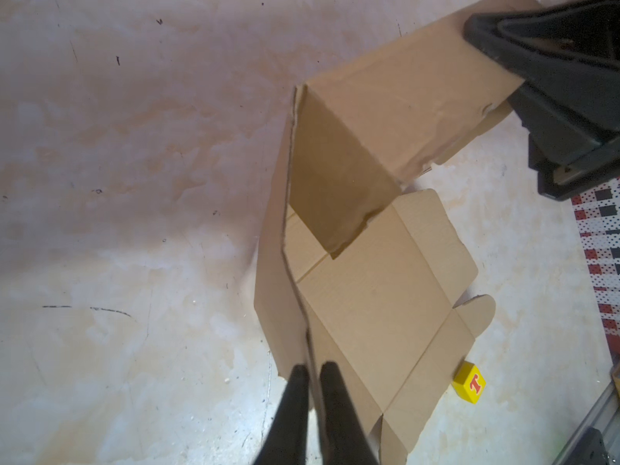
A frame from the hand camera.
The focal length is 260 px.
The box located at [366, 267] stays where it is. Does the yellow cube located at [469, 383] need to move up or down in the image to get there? Up
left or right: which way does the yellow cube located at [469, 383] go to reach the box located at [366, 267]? Left
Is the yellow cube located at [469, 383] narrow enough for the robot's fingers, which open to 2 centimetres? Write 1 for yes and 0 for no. 0
